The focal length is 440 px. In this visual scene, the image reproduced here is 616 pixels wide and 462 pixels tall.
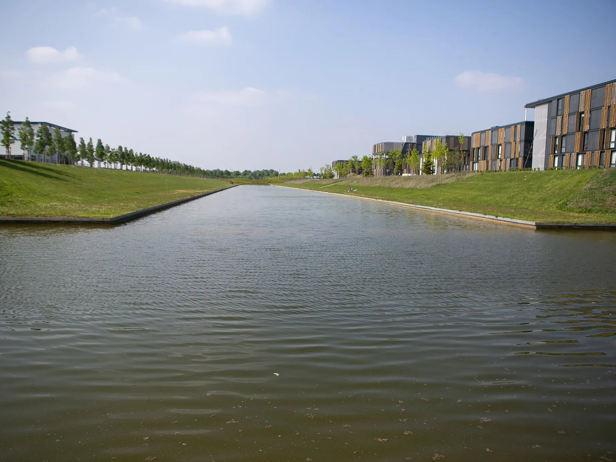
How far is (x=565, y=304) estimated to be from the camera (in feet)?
26.9

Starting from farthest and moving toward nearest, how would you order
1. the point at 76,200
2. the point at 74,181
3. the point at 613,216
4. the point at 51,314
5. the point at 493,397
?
1. the point at 74,181
2. the point at 76,200
3. the point at 613,216
4. the point at 51,314
5. the point at 493,397

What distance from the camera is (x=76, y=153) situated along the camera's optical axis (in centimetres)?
7838

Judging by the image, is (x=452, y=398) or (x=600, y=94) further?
(x=600, y=94)

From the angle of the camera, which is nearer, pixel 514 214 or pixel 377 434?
pixel 377 434

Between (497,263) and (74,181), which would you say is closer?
(497,263)

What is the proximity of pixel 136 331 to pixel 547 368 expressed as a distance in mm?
5443

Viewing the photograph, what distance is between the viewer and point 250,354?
18.2 ft

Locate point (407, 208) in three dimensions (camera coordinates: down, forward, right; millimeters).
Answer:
(-1679, 33143, 7376)

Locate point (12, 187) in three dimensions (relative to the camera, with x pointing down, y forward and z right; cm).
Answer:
(-291, 2925, -1970)

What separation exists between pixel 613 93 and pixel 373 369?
55.3 meters

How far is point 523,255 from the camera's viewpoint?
13.2 m

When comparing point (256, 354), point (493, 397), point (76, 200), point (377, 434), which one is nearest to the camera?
point (377, 434)

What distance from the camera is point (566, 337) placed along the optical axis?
649cm

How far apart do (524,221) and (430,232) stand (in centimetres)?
589

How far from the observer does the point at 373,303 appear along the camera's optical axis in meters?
8.00

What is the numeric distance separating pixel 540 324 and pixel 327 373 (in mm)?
3974

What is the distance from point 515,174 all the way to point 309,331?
44.9 m

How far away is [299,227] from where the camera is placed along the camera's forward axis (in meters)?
20.0

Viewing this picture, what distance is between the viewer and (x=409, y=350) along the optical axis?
579 cm

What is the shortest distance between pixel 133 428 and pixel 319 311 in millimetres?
3953

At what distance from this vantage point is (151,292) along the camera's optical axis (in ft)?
27.7

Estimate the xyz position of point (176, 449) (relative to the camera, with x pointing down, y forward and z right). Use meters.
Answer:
(1.80, 3.63, -1.08)
